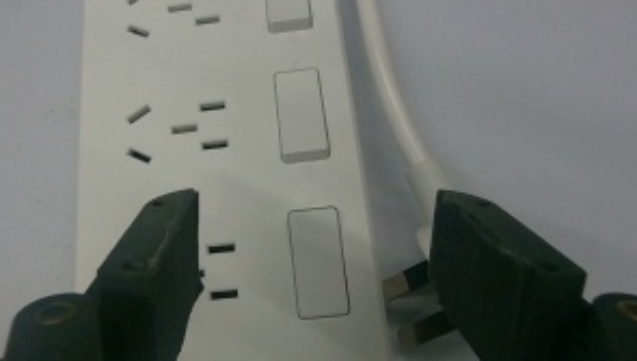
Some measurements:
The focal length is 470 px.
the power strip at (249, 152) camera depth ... 5.4 inches
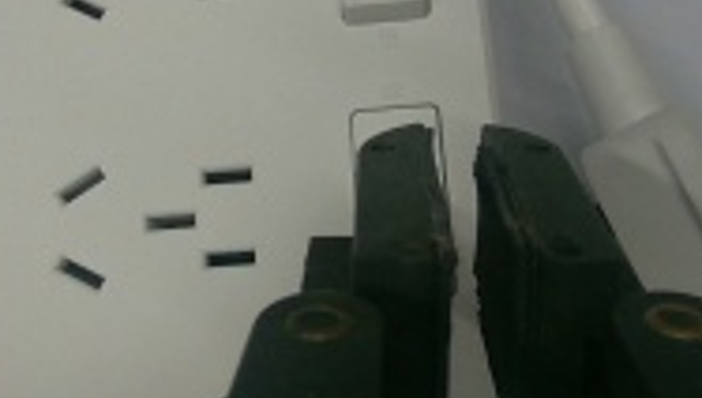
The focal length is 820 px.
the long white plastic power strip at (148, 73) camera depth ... 5.2 inches
